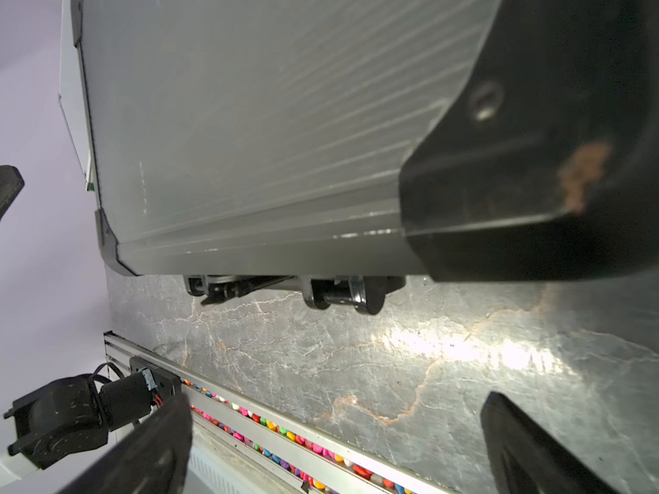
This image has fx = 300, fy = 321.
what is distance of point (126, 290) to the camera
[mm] 535 mm
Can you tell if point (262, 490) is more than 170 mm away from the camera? yes
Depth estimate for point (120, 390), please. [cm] 43.6 cm
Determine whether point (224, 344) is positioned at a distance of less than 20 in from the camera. yes
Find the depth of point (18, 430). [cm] 37.0 cm
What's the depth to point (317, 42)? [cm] 6.8 cm
